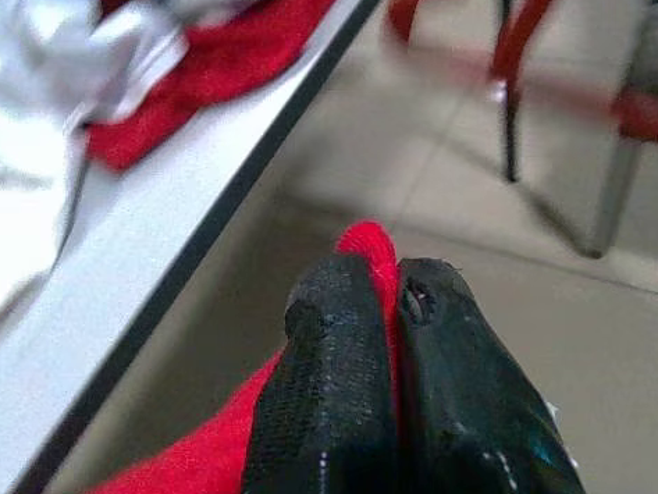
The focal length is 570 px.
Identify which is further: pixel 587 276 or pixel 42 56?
pixel 587 276

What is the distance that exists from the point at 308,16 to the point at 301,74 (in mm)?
47

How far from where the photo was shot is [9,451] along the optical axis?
0.782 feet

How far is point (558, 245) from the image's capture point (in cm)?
104.7

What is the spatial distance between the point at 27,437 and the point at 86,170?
0.145 m

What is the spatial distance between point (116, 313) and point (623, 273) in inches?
37.13

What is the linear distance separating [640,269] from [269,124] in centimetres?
89.1

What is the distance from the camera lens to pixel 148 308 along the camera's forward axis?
0.847ft

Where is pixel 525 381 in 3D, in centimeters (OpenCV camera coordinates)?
(2.3, 1.6, 6.6)

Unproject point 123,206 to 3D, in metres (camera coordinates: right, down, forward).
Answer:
(-0.105, -0.021, 0.295)

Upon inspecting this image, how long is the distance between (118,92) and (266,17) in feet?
0.329

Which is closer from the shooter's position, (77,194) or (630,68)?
(77,194)

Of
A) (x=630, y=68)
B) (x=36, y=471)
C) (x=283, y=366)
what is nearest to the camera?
(x=283, y=366)

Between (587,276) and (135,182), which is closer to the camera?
(135,182)

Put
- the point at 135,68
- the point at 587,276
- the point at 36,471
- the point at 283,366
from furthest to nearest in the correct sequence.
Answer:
the point at 587,276
the point at 135,68
the point at 36,471
the point at 283,366

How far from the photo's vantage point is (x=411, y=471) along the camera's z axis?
62mm

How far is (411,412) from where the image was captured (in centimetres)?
6.5

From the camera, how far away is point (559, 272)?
3.324 feet

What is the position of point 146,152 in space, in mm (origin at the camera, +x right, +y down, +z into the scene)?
(-99, -52, 314)

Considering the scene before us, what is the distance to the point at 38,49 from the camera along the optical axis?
11.80 inches

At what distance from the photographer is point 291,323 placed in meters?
0.077

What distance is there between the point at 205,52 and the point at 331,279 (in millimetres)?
298

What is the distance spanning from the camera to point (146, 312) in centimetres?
25.8
